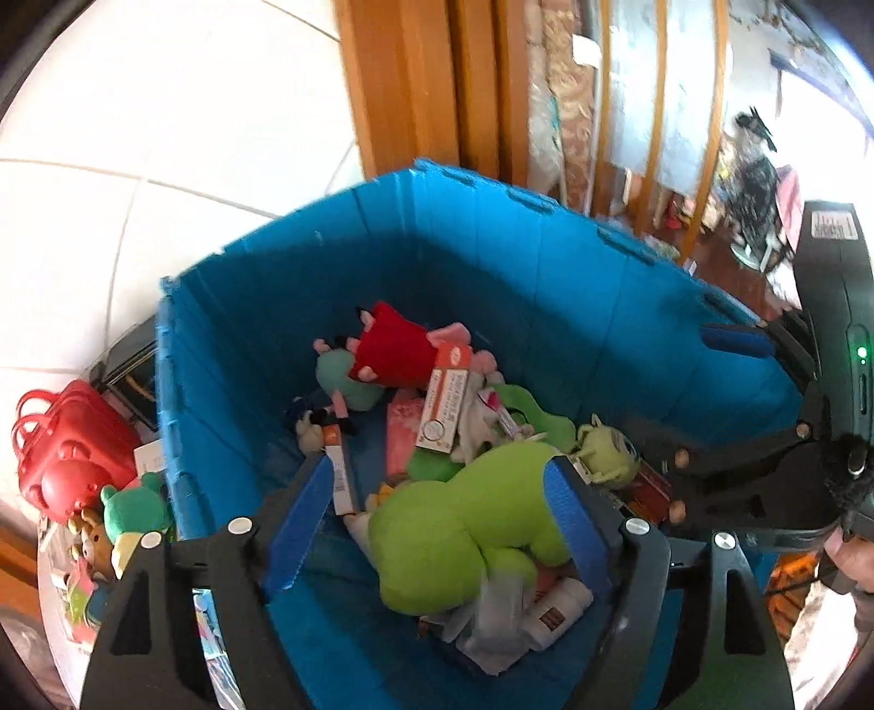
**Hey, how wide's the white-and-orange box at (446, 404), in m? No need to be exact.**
About 0.04 m.

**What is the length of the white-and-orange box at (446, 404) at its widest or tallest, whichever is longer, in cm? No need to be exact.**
Approximately 13 cm.

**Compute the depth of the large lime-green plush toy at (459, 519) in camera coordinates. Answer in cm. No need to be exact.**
About 25 cm.

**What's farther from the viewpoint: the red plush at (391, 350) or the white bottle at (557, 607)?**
Looks like the red plush.

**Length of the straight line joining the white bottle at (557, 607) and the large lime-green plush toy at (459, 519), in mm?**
Straight line: 144 mm.

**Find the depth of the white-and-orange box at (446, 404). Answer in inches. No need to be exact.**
It's roughly 16 in from the lens.

